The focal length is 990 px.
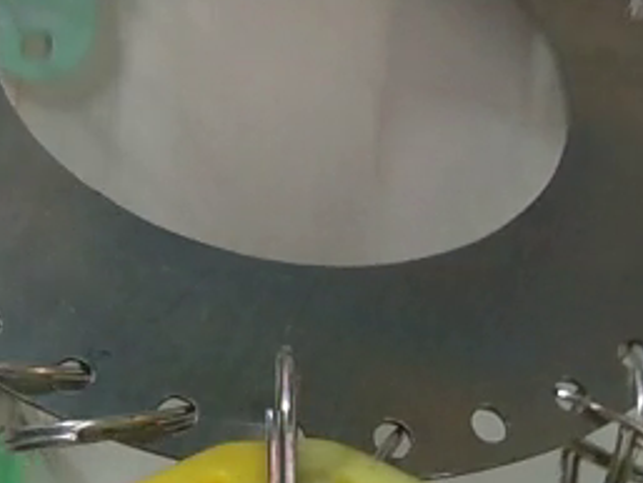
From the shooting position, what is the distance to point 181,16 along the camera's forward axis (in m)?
0.18

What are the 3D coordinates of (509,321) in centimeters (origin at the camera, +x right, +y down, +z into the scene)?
(2.5, 1.0, 13.4)

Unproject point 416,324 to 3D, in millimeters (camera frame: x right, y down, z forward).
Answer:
(12, 10, 130)

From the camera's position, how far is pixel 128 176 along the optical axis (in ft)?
0.58

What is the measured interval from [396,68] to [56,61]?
0.06 meters

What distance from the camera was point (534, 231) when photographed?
0.476 feet

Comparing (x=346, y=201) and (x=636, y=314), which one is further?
(x=346, y=201)

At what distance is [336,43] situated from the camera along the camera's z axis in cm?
18.5

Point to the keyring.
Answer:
(203, 324)

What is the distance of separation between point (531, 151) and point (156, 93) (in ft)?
0.23

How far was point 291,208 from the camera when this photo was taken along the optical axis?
0.18 metres

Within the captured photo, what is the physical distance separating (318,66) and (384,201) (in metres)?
0.03

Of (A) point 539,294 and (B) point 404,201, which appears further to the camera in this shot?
(B) point 404,201

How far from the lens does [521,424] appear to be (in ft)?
0.41

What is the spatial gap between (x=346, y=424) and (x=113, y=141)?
8.1 centimetres

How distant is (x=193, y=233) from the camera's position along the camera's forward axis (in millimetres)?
176

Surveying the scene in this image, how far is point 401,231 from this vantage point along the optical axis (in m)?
0.18

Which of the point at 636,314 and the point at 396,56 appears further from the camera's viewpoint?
the point at 396,56
